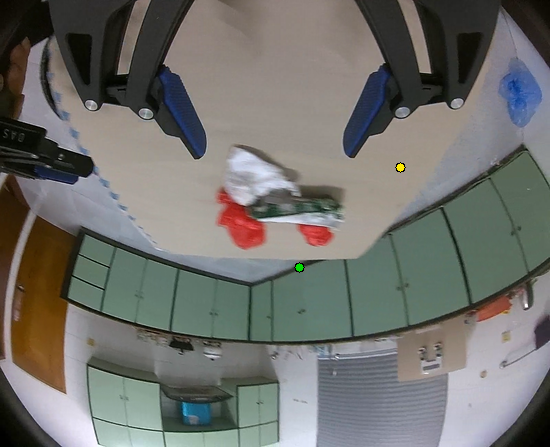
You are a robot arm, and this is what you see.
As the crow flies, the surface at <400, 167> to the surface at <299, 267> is 180 centimeters.
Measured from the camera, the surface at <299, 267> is 196 centimeters away.
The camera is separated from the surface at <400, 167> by 27 centimeters.
